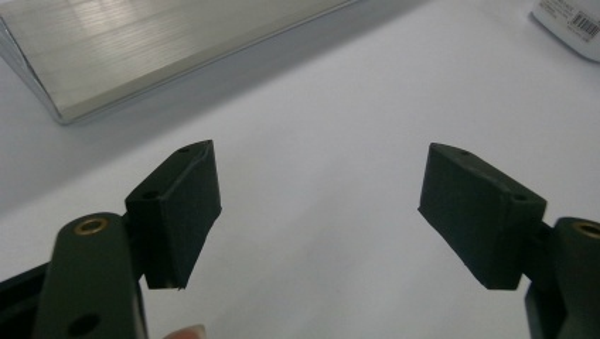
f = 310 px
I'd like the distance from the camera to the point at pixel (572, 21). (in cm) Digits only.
28.4

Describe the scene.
Two dark gripper jaws are held open over a mostly bare, pale area. A silvery metallic object is partly in view at the upper left, and part of a white item with a barcode shows at the upper right. A bit of what looks like a fingertip is visible at the bottom edge.

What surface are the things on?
A plain white surface

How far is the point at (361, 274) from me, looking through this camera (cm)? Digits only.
15.9

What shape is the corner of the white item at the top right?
Its visible corner is rounded.

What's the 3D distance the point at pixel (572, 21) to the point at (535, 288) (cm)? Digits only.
33.6

